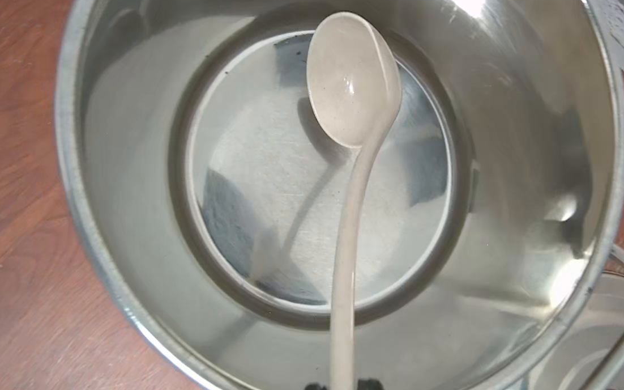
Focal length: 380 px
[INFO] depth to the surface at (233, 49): 0.326 meters.
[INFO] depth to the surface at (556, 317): 0.170 meters.
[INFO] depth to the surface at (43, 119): 0.321 meters.
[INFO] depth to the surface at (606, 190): 0.179 meters.
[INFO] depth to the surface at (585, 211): 0.191 meters.
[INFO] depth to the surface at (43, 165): 0.317 meters.
